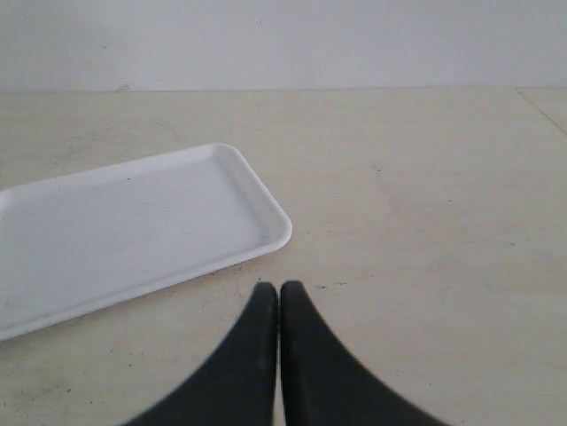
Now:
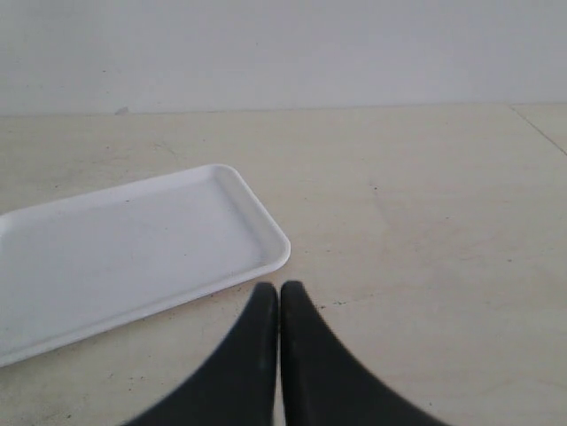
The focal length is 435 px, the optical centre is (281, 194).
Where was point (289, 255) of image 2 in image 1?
[290, 235]
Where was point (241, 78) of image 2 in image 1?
[244, 57]
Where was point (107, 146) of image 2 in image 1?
[108, 124]
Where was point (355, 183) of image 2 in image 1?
[358, 165]
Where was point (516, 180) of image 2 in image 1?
[521, 164]
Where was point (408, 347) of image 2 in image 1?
[409, 328]
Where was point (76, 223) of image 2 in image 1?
[76, 200]
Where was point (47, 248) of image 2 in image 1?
[47, 225]
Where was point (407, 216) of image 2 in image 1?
[410, 199]
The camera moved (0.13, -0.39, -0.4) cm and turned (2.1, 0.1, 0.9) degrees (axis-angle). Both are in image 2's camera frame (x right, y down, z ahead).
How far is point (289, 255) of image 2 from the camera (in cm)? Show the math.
In image 1: (290, 235)
Lens distortion: small
Corrected for the turn = (290, 235) rotated by (-2.1, -0.1, -0.9) degrees = (290, 251)
Disparity in y = 251 − 255 = -4 px, too small to triangulate
Estimated depth ≈ 39.4 cm
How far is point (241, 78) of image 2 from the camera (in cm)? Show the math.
In image 1: (244, 57)
Lens distortion: small
Corrected for the turn = (244, 57) rotated by (-2.1, -0.1, -0.9) degrees = (242, 75)
Disparity in y = 75 − 78 = -3 px, too small to triangulate
Estimated depth ≈ 63.8 cm
